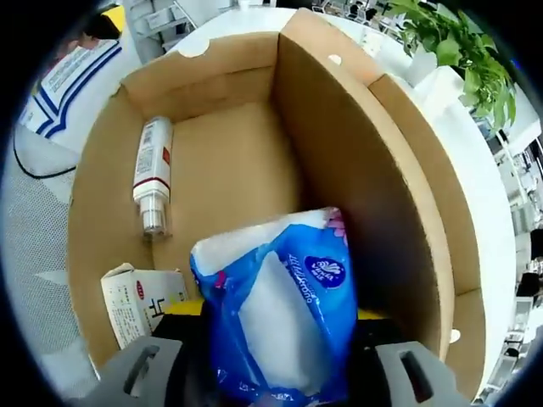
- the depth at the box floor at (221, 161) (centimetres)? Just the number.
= 14.6
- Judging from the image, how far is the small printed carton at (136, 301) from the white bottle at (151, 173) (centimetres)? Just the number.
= 9.7
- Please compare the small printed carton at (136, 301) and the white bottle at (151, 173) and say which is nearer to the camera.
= small printed carton
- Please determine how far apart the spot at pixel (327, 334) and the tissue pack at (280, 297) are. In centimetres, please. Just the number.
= 2.6
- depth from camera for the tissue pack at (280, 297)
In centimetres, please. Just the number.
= 7.2
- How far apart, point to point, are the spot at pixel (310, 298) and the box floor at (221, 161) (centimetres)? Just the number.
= 13.0
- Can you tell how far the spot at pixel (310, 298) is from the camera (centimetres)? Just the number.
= 6.7
